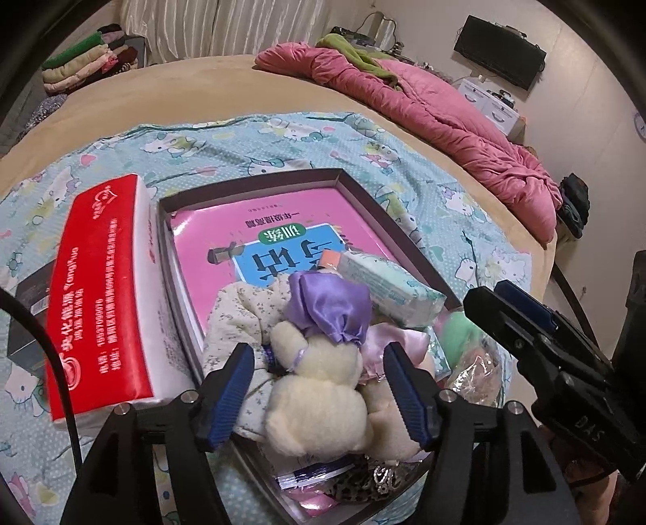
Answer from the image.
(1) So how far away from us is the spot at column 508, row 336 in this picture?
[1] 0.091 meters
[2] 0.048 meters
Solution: [1]
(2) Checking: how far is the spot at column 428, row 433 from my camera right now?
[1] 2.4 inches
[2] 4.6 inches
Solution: [1]
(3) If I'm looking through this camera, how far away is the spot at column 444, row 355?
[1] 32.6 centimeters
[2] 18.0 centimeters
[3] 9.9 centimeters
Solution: [2]
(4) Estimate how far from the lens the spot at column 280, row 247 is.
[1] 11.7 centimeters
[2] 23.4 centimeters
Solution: [2]
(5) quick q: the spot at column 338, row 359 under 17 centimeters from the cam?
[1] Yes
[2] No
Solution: [1]
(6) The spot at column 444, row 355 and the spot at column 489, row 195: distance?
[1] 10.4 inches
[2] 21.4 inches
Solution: [2]
